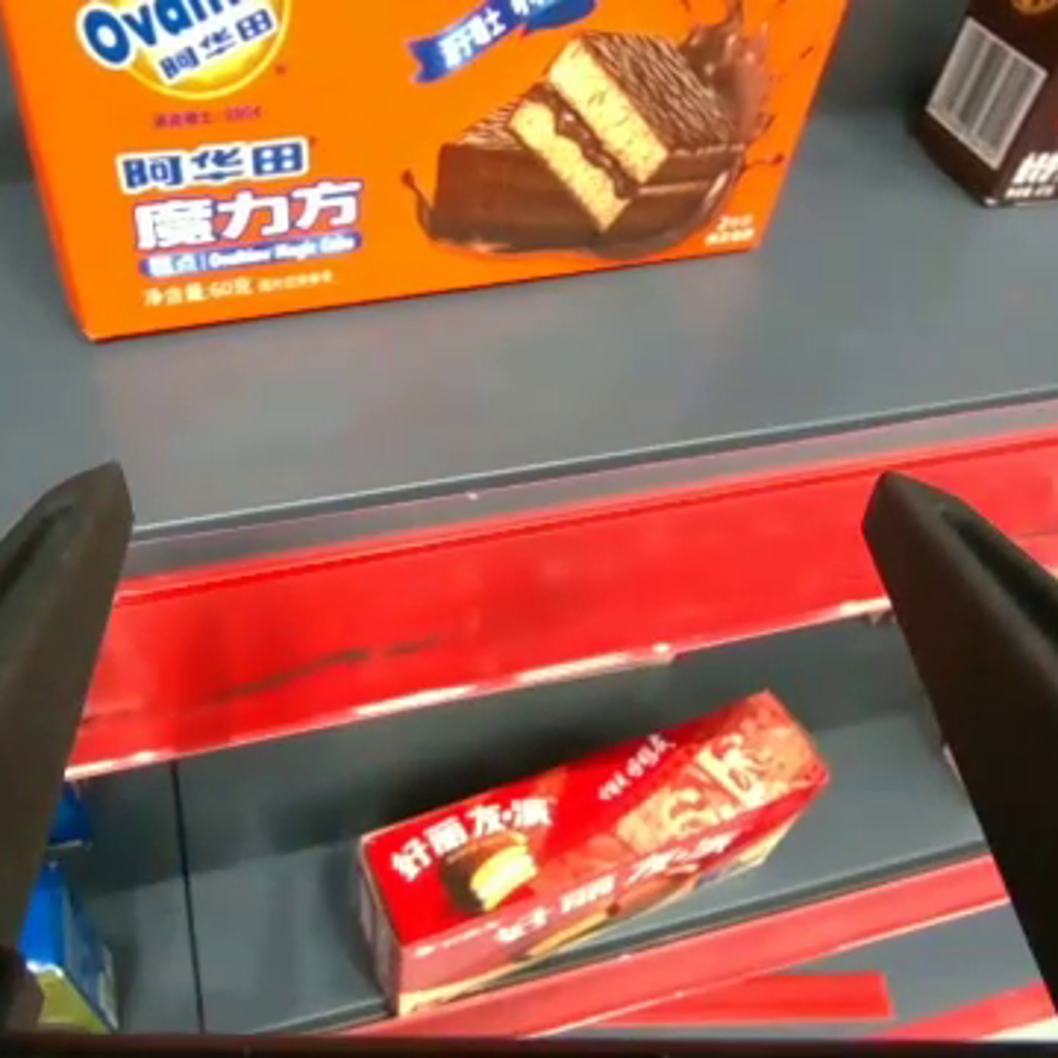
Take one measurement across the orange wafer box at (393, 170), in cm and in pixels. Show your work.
Actual size ≈ 17.7 cm
Opposite edges: (36, 170), (786, 170)
Size in the image = 786 - 36 = 750 px
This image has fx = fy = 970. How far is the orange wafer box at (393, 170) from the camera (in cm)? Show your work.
Distance = focal length × actual size / size in the image = 970 × 17.7 / 750 = 22.9 cm
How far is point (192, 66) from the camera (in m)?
0.186
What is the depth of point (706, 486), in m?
0.218
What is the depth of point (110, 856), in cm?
55.4
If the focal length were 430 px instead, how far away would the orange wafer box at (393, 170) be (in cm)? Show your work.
Distance = focal length × actual size / size in the image = 430 × 17.7 / 750 = 10.1 cm
